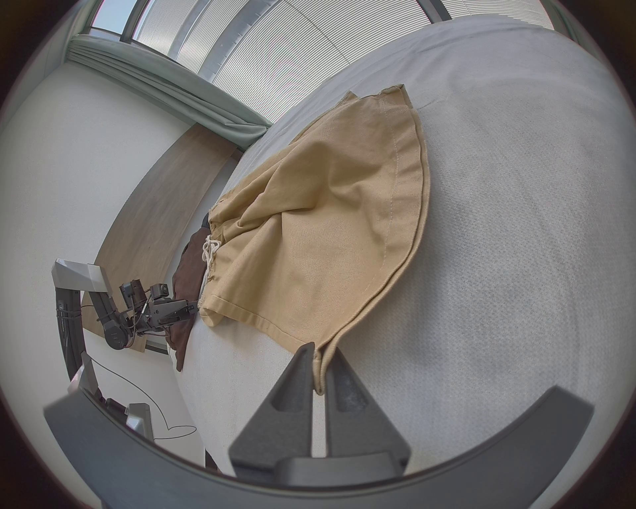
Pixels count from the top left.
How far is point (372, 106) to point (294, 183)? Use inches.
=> Between point (372, 106) and point (294, 183), the distance is 4.0 inches.
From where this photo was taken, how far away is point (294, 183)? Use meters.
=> The depth of point (294, 183) is 0.162 meters.
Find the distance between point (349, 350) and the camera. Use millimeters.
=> Point (349, 350) sits 93 millimeters from the camera.
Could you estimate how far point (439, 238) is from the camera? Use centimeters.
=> In camera coordinates, point (439, 238) has a depth of 8.3 centimeters.
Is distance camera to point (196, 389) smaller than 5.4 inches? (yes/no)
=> No
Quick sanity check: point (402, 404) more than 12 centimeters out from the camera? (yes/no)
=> No
